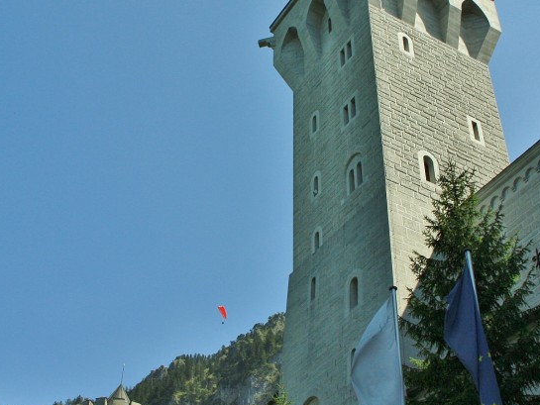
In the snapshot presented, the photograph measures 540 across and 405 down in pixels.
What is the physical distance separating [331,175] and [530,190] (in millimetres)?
6380

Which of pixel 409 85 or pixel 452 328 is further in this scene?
pixel 409 85

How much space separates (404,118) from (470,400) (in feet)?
43.6

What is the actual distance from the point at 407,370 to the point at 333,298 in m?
8.65

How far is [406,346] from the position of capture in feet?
65.8

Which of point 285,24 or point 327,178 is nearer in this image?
point 327,178

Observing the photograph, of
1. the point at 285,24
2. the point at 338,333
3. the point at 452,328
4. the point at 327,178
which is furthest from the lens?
the point at 285,24

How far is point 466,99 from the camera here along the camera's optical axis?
90.6ft

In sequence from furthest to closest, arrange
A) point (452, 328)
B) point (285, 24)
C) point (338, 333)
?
point (285, 24)
point (338, 333)
point (452, 328)

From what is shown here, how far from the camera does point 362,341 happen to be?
1300 centimetres

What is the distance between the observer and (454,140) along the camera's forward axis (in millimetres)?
25641

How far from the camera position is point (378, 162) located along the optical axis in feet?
76.1

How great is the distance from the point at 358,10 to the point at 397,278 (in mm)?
11087

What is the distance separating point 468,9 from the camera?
31.0m

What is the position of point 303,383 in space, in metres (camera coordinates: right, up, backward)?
(0.87, -4.63, -22.41)

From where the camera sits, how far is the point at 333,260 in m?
23.3

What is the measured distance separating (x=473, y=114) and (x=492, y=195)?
5.47m

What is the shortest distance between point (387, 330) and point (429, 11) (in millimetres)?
19760

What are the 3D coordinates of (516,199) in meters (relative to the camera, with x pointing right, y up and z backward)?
(6.07, 0.08, -21.44)

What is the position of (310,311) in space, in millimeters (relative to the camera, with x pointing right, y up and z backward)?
(1105, -2943, -23634)

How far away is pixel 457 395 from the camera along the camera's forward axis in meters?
12.8

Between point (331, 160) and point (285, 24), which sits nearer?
point (331, 160)

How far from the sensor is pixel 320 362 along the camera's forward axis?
22.0m
